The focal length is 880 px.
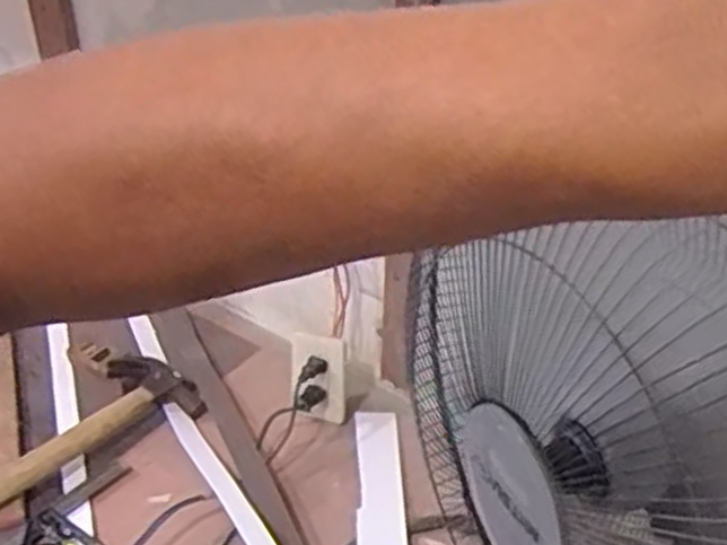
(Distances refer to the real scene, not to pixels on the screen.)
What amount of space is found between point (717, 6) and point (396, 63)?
0.071 metres

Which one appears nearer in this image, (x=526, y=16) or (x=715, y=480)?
(x=526, y=16)

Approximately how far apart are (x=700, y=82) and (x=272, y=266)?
130 millimetres

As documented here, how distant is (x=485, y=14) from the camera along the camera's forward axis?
210mm

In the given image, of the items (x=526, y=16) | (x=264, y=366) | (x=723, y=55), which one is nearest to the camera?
(x=723, y=55)

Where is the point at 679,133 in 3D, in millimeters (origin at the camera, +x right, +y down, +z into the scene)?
(67, -29, 187)

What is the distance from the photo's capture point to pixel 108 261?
0.251m

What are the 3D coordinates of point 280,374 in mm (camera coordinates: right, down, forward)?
(-116, 143, 1226)

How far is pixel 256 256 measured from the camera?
0.251 m

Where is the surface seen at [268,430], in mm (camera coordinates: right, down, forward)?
(-119, 197, 1085)

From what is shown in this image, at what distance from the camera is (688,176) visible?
19.1cm

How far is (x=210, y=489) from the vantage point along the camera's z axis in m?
1.026

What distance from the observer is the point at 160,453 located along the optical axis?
3.565ft

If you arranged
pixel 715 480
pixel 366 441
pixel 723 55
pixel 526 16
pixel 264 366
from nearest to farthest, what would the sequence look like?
pixel 723 55
pixel 526 16
pixel 715 480
pixel 366 441
pixel 264 366

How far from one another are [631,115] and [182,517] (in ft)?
2.947

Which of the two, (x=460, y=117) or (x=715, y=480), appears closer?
(x=460, y=117)

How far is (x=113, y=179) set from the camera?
0.239 m

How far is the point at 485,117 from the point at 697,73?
46 millimetres

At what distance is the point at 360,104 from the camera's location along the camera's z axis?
21.4 cm

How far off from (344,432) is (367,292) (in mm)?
182

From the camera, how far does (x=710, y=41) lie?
18.5 cm

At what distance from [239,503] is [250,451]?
8.3 centimetres

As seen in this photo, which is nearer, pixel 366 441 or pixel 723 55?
pixel 723 55
